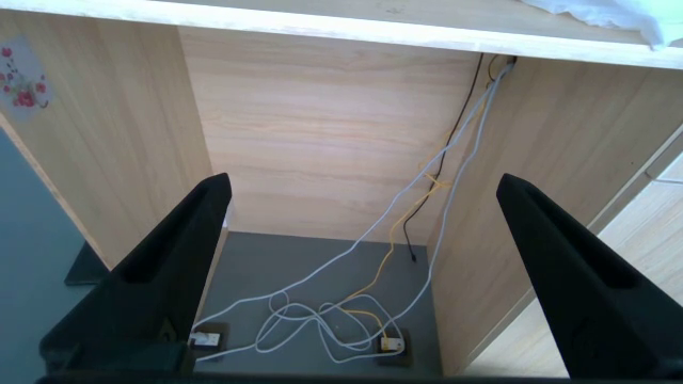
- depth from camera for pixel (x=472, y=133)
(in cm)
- 93.5 centimeters
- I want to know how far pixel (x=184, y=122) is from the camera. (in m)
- 0.880 meters
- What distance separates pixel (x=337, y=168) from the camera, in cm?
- 107.1 centimeters
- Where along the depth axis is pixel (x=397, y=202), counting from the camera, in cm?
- 115.3 centimeters
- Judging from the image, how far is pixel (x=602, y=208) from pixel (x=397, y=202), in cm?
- 67.5 centimeters
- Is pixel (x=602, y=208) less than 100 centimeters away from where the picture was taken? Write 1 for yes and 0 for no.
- 1
